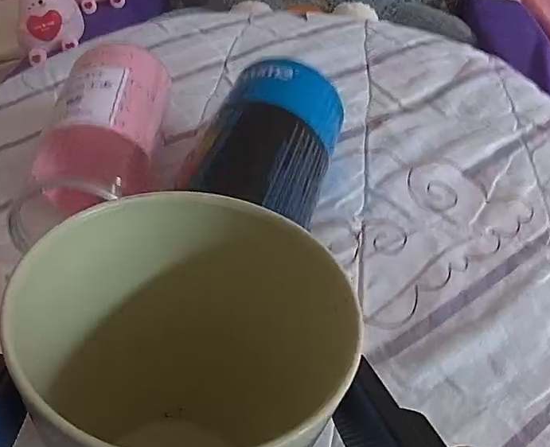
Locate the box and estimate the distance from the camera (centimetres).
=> box not visible
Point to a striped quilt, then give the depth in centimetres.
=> [503, 297], 21.5 centimetres
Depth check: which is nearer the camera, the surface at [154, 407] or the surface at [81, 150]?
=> the surface at [154, 407]
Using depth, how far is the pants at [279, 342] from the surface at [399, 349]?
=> pants not visible
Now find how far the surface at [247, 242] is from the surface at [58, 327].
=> approx. 5.2 centimetres
